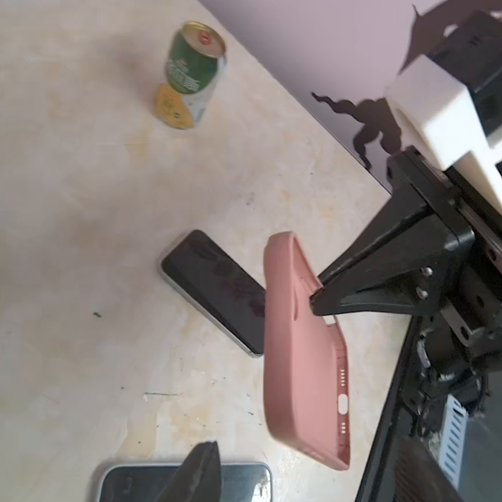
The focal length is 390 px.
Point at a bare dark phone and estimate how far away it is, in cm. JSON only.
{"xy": [202, 271], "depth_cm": 43.4}
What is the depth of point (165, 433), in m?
0.34
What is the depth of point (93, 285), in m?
0.37
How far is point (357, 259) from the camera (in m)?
0.21
